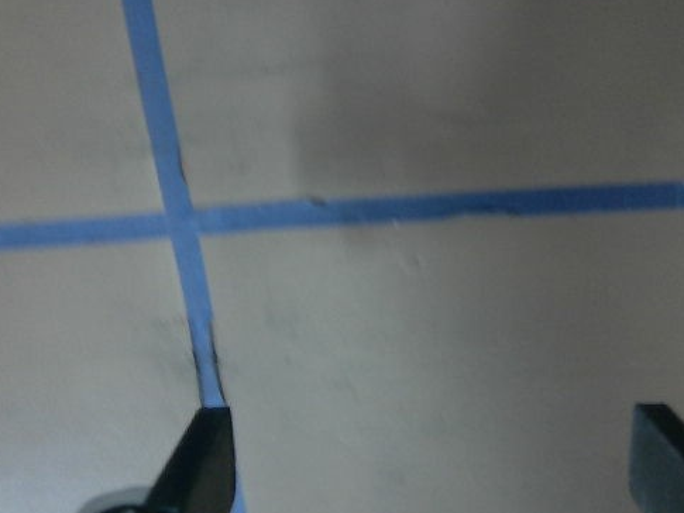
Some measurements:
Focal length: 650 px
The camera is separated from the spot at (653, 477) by 12.2 cm.
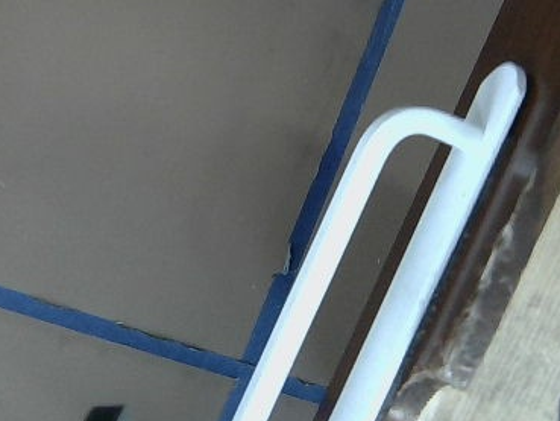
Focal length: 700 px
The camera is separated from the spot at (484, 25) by 34.7 cm.
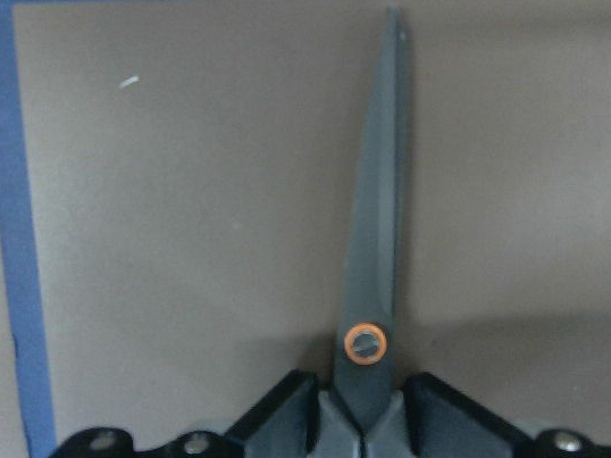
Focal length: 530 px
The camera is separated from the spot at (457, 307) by 13.5 cm.
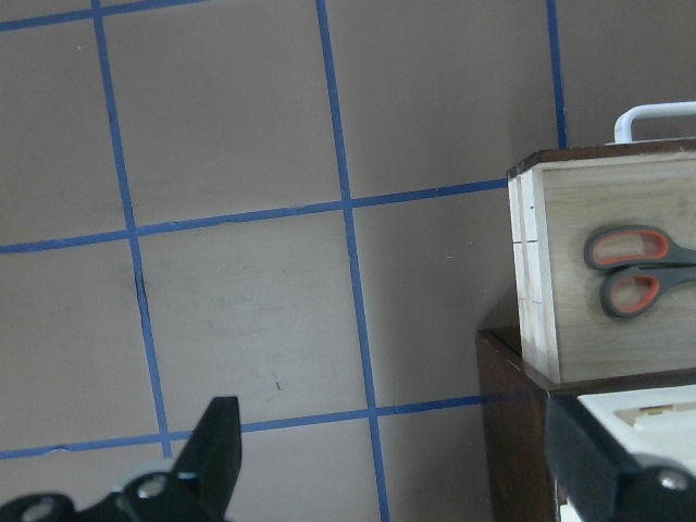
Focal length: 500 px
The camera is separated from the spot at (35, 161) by 56.2 cm.
